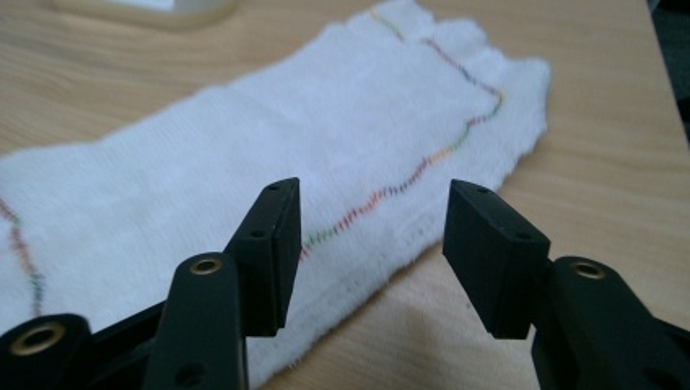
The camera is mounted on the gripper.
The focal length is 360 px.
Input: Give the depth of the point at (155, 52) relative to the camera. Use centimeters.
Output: 25.2 centimeters
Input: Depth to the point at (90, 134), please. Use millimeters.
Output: 203 millimeters
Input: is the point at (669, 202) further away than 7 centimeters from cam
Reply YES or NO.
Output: YES
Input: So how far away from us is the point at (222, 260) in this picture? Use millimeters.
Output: 69 millimeters
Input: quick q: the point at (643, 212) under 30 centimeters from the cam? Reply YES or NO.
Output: YES
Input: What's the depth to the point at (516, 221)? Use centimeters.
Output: 7.6 centimeters
